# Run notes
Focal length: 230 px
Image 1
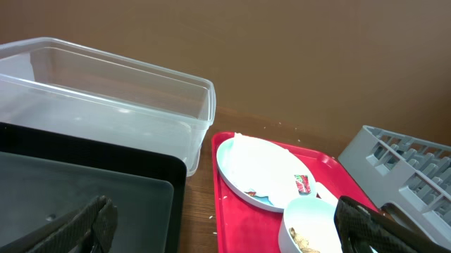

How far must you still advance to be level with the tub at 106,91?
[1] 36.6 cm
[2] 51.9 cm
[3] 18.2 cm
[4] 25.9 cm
1
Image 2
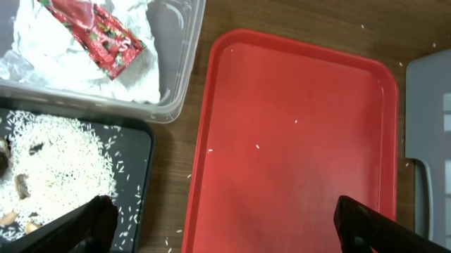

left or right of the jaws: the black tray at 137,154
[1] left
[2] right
1
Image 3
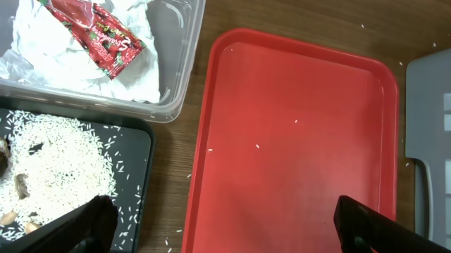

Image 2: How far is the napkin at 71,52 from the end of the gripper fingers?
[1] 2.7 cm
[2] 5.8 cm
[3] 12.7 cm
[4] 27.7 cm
4
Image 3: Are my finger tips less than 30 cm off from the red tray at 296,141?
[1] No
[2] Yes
2
